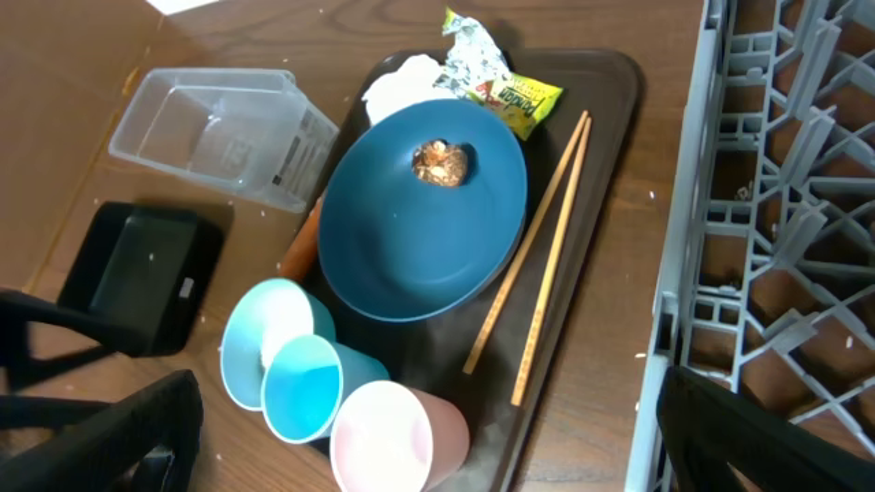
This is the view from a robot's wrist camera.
how much to nudge the hand left or right for the blue plate located at column 417, row 238
Report lengths in centimeters. Leave out the unit. Use signs: + is right.
-1.7
Along the gripper's forward direction, how far do the fingertips have left to the blue plate located at column 417, row 238? Report lengths in centimeters. Leave out the unit.
30.9
